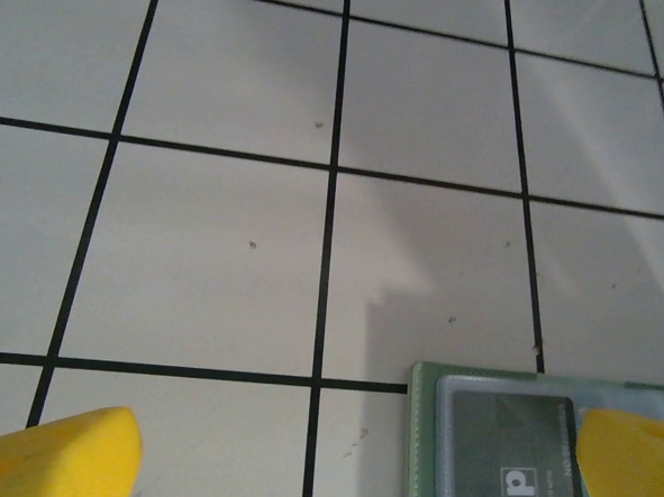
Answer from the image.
1. Which one, up or down in the camera frame, makes the tool point straight at the grey credit card at pixel 506,470?
down
2. Determine the left-right offset of the grey credit card at pixel 506,470 from the fingertips.
right: 0.058 m
3. If the gripper moves 0.02 m in the direction it points, is it still short of the grey credit card at pixel 506,470, or not? Reply YES or NO.
YES
